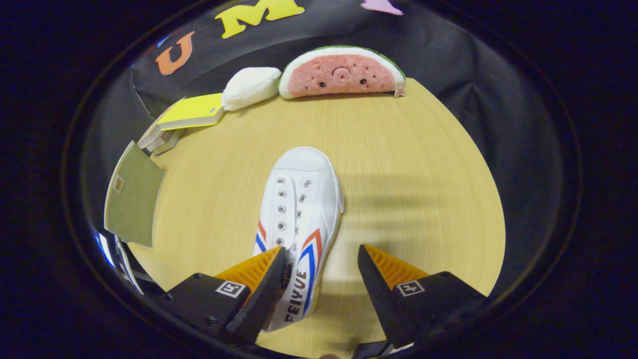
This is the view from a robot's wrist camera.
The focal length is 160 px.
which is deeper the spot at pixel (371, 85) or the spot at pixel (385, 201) the spot at pixel (371, 85)
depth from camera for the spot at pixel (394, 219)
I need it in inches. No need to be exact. 6 in
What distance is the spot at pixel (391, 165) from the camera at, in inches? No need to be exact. 8 in
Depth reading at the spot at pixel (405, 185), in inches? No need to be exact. 7 in
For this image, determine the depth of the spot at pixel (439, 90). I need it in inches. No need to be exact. 18 in
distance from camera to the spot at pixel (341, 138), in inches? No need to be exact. 10 in
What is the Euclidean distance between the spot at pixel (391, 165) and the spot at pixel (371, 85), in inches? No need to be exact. 9 in
